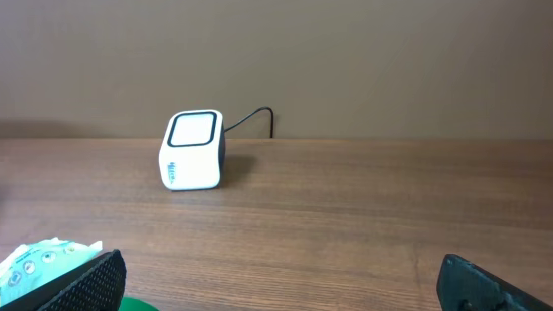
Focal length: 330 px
foreground pick, the point at (329, 182) vs the point at (526, 276) = The point at (526, 276).
the point at (412, 140) depth value = 594 mm.
deeper of the point at (305, 131) and the point at (386, 235) = The point at (305, 131).
